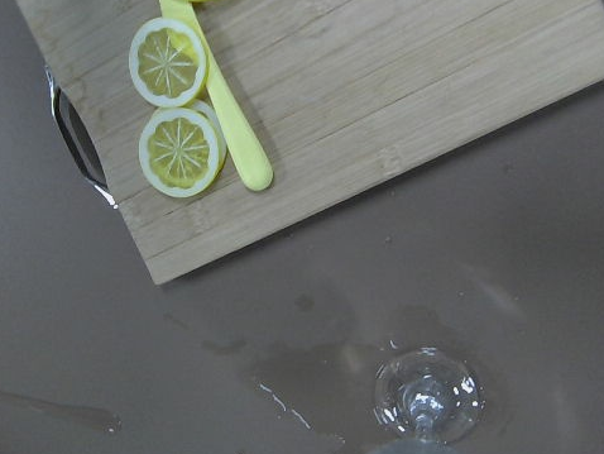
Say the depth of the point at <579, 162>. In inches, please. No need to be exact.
14 inches.

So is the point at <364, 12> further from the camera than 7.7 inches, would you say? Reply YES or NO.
YES

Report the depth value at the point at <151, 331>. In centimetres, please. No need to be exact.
Approximately 44 centimetres.

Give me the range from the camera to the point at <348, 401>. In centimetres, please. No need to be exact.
It's 41 centimetres away.

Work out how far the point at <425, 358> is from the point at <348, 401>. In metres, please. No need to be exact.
That's roughly 0.06 metres.

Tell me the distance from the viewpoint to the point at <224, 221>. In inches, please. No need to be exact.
16 inches.

